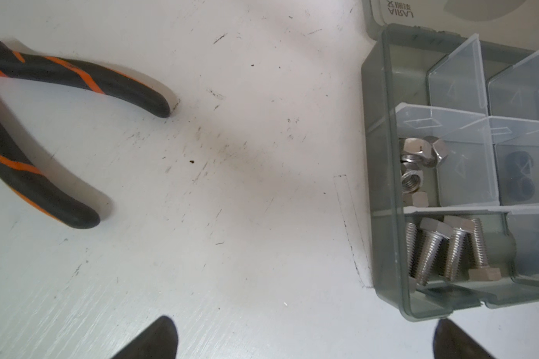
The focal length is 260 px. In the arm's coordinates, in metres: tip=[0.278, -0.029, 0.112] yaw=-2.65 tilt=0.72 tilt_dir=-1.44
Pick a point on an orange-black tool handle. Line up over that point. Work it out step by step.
Orange-black tool handle: pixel (12, 68)
Spot straight below the gripper: (265, 286)
Gap right in the image ~ -0.158 m
Gap up in the image ~ 0.127 m
Image right, in the arm's axes = (cos(yaw), sin(yaw)) = (cos(-2.65), sin(-2.65)) = (-0.882, -0.472)
Image up, in the arm's axes = (-sin(yaw), cos(yaw)) = (0.472, -0.882)
Move = gap right * image right + gap up * image up = -0.158 * (-0.882, -0.472) + 0.127 * (0.472, -0.882) = (0.199, -0.037) m
Goal = tip + move = (0.278, -0.029) + (0.199, -0.037) = (0.477, -0.066) m
Distance to move = sqrt(0.199**2 + (-0.037)**2) = 0.202 m
Lined up to begin with (within 0.02 m)? 0.202 >= 0.02, so no
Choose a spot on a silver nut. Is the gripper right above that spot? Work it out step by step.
Silver nut: pixel (411, 174)
Spot straight below the gripper: (265, 286)
Gap right in the image ~ 0.109 m
Gap up in the image ~ 0.079 m
Image right, in the arm's axes = (cos(yaw), sin(yaw)) = (cos(-2.65), sin(-2.65)) = (-0.882, -0.472)
Image up, in the arm's axes = (-sin(yaw), cos(yaw)) = (0.472, -0.882)
Move = gap right * image right + gap up * image up = 0.109 * (-0.882, -0.472) + 0.079 * (0.472, -0.882) = (-0.059, -0.121) m
Goal = tip + move = (0.278, -0.029) + (-0.059, -0.121) = (0.219, -0.150) m
Distance to move = sqrt((-0.059)**2 + (-0.121)**2) = 0.135 m
Lined up (within 0.02 m)? 0.135 >= 0.02, so no
